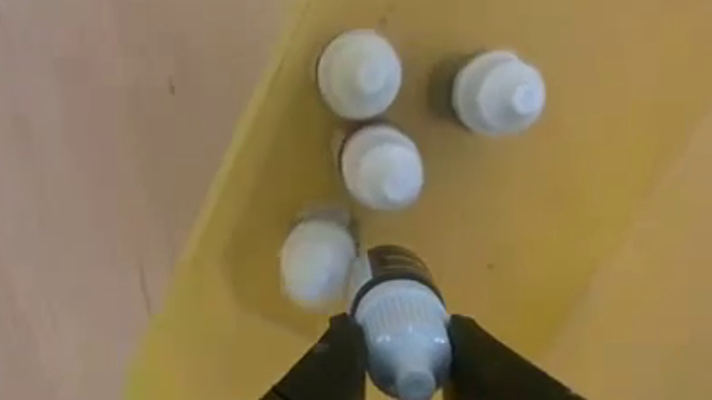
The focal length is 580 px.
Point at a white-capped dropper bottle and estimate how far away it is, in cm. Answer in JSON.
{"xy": [400, 315], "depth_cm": 9.8}
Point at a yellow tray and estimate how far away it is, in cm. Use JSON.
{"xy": [670, 238], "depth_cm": 17.6}
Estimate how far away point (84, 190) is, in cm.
15.2
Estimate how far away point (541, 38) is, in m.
0.15
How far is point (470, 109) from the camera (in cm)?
12.3
